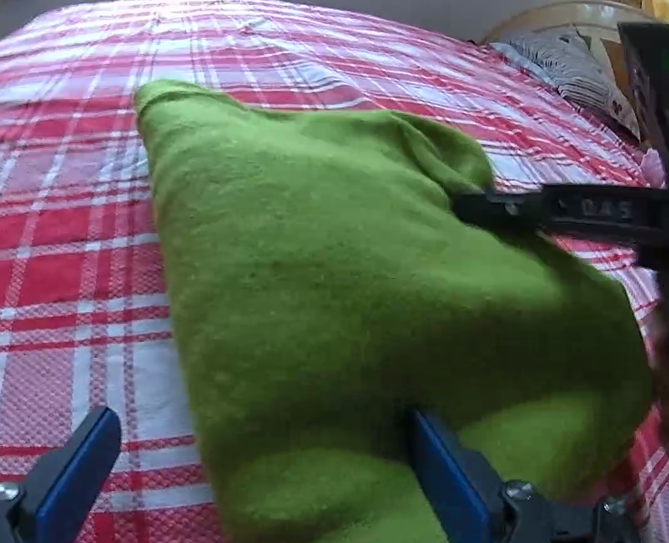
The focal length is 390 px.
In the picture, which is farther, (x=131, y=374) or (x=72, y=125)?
(x=72, y=125)

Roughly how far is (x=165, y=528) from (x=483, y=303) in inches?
5.13

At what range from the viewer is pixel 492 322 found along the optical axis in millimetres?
130

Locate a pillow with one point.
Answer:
(566, 61)

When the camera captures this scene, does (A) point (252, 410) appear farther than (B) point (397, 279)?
No

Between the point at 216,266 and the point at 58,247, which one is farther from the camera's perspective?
the point at 58,247

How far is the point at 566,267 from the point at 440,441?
13.1 cm

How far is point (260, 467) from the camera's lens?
90mm

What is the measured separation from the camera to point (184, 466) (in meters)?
0.107

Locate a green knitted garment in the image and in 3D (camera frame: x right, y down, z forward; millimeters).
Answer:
(333, 268), at (0, -1, 120)

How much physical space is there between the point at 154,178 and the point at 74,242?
5.7 centimetres

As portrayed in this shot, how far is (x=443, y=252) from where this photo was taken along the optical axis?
146 millimetres

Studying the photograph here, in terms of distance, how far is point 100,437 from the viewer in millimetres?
83

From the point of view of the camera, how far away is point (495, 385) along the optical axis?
12.9 centimetres

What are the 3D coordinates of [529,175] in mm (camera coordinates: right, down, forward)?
(215, -105, 370)

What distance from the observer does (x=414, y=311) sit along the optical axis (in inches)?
4.68

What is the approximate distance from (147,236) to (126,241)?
11mm

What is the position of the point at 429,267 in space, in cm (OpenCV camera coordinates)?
(3.4, -0.2, 13.3)

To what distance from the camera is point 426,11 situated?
186.4cm
